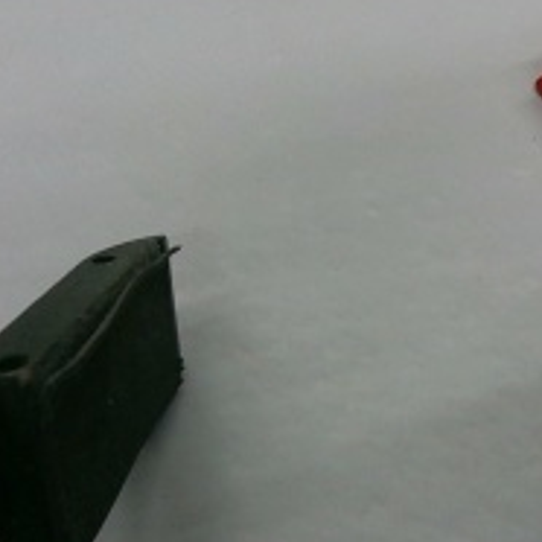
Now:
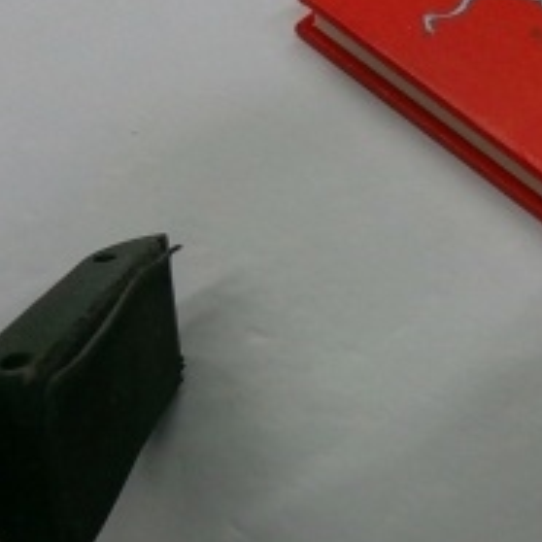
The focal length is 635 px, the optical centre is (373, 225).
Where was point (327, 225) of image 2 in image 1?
out of view
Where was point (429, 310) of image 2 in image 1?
out of view
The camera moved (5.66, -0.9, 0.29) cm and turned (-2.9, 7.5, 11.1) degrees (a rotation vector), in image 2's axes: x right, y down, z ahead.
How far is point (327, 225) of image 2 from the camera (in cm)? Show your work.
In image 1: out of view, so can't triangulate
Depth by eye: about 11.4 cm
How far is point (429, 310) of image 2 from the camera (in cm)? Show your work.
In image 1: out of view, so can't triangulate
Depth by eye: about 10.7 cm
